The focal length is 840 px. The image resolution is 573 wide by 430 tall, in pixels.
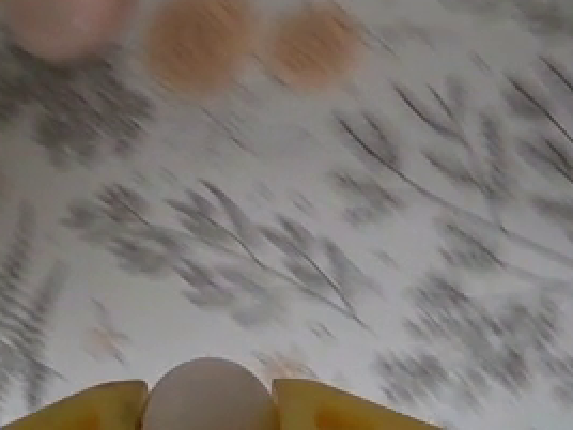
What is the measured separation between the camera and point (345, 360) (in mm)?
239

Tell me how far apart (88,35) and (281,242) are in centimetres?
9.8

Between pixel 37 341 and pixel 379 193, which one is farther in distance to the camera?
pixel 37 341

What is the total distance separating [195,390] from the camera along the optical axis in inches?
3.31

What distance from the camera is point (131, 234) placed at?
0.272 metres

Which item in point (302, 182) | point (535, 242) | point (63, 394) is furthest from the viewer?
point (63, 394)

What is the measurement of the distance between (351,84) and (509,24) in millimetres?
48

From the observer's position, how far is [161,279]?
265 mm

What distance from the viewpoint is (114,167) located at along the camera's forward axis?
27.9cm

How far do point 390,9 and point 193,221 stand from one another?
8.9cm

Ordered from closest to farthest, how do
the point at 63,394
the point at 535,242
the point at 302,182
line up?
1. the point at 535,242
2. the point at 302,182
3. the point at 63,394

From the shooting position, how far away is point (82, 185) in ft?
0.927

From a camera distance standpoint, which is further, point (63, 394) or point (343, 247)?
point (63, 394)

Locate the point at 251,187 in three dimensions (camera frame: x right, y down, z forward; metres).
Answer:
(-0.011, -0.009, 0.258)

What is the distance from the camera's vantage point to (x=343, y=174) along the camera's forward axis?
247mm

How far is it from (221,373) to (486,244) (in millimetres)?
155

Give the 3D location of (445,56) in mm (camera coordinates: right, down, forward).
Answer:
(45, -45, 241)

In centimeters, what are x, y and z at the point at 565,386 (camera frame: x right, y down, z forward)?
(6.7, 4.1, 21.7)

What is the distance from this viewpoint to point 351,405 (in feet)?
0.285

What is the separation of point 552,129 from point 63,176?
0.160 metres

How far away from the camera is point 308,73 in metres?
0.257

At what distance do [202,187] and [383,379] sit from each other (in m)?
0.080

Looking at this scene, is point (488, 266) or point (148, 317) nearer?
point (488, 266)
